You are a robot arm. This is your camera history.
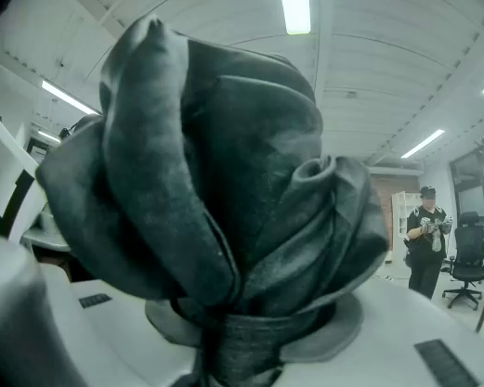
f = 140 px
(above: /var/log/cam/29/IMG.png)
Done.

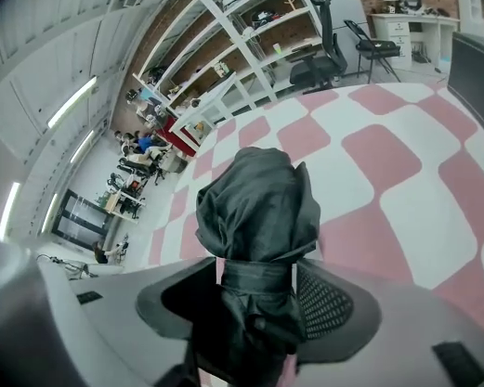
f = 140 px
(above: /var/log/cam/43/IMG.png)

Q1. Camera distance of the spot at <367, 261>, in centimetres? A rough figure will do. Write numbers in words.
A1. Nine centimetres

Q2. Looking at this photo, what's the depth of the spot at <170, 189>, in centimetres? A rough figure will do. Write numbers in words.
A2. Three hundred one centimetres

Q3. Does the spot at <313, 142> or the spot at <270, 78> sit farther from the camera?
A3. The spot at <270, 78>

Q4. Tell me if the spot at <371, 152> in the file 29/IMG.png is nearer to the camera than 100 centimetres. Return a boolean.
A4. False

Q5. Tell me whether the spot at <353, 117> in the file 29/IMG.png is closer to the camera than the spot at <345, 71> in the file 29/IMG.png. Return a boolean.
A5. False

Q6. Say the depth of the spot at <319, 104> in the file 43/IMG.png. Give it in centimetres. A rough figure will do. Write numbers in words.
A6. Twenty centimetres

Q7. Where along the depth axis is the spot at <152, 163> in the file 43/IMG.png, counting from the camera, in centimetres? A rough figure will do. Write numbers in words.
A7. Three hundred thirty centimetres

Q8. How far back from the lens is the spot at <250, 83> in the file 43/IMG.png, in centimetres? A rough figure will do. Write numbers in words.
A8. Two hundred forty-four centimetres

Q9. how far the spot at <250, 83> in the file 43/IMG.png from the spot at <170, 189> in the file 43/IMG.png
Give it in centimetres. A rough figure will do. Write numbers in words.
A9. Two hundred eighty-four centimetres

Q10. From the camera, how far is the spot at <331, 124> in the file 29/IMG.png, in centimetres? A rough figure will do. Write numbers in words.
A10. Two hundred twenty centimetres

